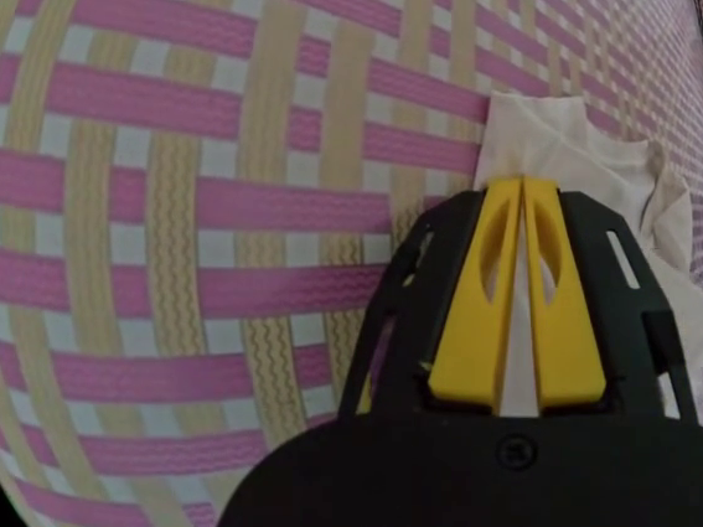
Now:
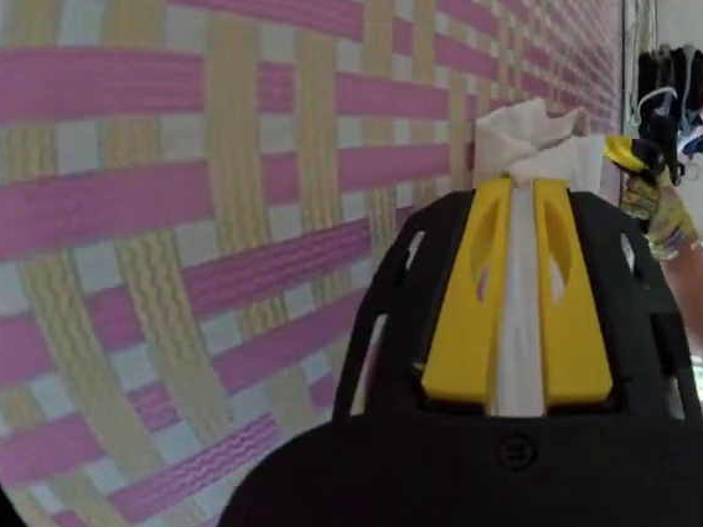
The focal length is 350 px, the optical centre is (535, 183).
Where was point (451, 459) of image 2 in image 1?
on the gripper
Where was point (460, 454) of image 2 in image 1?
on the gripper
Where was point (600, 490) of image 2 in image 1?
on the gripper
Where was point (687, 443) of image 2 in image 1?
on the gripper
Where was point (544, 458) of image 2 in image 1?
on the gripper
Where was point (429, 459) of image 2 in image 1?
on the gripper
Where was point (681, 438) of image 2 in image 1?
on the gripper
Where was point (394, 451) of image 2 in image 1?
on the gripper
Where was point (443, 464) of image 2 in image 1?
on the gripper
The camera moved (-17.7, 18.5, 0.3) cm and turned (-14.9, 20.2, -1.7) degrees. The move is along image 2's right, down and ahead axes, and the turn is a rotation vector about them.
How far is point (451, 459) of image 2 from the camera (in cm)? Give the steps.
Same point in image 1: it moves with the camera, so can't triangulate
Estimated depth ≈ 4.4 cm
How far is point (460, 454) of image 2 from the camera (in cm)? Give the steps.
Same point in image 1: it moves with the camera, so can't triangulate
Estimated depth ≈ 4.5 cm
